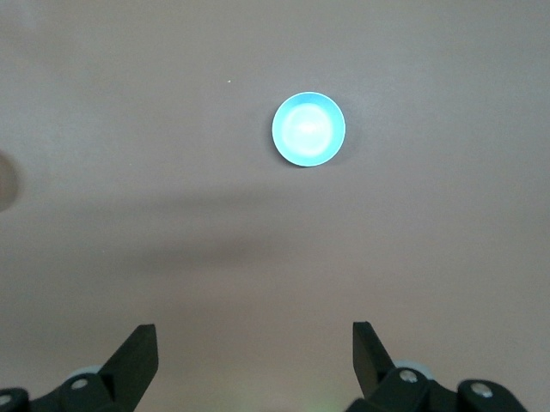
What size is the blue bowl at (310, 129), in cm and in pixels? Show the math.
Real size ~ 12.6 cm
Opposite edges: (308, 92), (308, 166)
Size in pixels = 166 - 92 = 74 px
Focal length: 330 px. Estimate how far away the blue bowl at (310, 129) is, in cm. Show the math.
Distance from the camera = focal length * real size / size in pixels = 330 * 12.6 / 74 = 56.2 cm
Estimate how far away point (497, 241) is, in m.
0.614
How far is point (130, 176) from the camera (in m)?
0.613
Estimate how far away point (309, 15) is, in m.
0.555
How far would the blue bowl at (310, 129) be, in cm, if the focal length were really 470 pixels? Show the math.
Distance from the camera = focal length * real size / size in pixels = 470 * 12.6 / 74 = 80.0 cm
